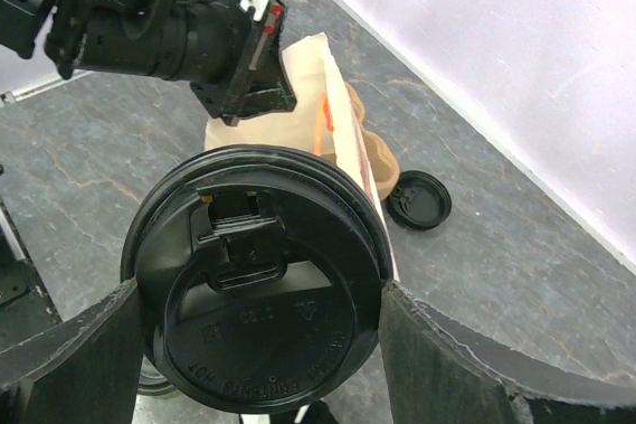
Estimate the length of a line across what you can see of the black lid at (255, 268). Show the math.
Actual span ≈ 8.5 cm
Edges: (228, 412), (279, 147)
Span in the image = √((279 − 228)² + (412 − 147)²) = 270 px
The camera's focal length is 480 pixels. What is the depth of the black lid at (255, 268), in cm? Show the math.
Depth = focal length × actual span / span in the image = 480 × 8.5 / 270 = 15.1 cm
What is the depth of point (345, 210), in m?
0.145
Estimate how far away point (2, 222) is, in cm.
65.8
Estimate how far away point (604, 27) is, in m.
0.608
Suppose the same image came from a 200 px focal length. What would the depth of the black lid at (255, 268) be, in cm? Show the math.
Depth = focal length × actual span / span in the image = 200 × 8.5 / 270 = 6.3 cm
